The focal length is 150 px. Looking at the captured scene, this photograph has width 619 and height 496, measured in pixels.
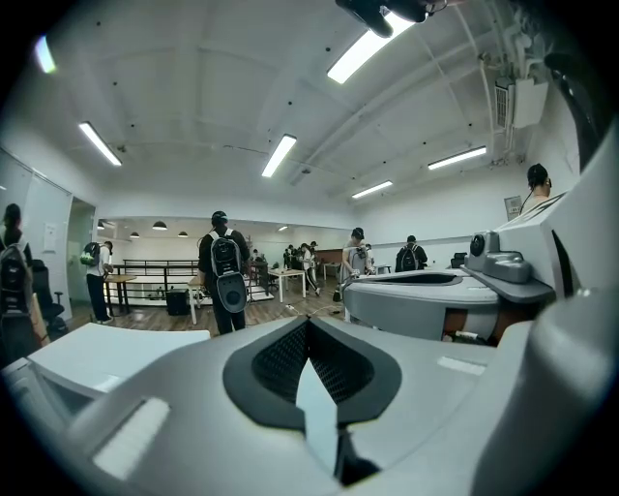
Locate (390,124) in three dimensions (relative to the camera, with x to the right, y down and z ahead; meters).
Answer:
(1.504, -2.222, 2.041)

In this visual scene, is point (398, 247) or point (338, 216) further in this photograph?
point (338, 216)

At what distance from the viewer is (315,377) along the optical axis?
1.450 feet

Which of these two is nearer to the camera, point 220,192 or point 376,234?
point 220,192

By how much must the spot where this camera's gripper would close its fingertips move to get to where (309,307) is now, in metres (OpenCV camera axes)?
(-0.008, 1.394, 3.072)

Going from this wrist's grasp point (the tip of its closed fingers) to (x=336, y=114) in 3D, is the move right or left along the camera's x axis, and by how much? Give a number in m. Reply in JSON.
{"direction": "right", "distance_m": 0.471}

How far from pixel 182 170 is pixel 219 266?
3.30m

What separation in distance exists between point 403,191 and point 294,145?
3745mm

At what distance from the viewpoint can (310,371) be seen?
1.563ft

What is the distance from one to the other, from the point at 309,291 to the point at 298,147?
4.02 metres

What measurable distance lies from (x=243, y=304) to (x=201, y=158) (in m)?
3.73

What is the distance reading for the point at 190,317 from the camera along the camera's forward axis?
88.66 inches

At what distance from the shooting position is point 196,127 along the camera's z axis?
1958mm

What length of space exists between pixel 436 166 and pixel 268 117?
329.8 cm

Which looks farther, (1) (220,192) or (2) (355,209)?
(2) (355,209)

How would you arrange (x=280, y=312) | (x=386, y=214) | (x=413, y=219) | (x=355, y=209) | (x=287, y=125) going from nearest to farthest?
(x=287, y=125) → (x=280, y=312) → (x=413, y=219) → (x=386, y=214) → (x=355, y=209)

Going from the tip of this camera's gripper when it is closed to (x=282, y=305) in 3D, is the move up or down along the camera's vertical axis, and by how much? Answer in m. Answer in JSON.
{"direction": "down", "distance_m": 1.404}

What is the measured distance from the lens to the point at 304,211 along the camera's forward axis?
4.56 metres

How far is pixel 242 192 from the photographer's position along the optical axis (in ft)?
11.76

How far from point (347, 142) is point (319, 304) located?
3.69 meters

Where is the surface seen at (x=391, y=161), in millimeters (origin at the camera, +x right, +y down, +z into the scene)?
(2035, -2059, 3052)

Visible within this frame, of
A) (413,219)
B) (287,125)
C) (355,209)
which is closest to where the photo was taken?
(287,125)

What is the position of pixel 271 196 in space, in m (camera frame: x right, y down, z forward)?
(-1.083, -1.387, 4.012)

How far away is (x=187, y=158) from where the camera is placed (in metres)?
2.74

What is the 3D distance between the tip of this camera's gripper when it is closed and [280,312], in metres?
3.17

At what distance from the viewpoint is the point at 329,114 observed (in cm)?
207.0

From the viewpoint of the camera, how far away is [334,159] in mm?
3224
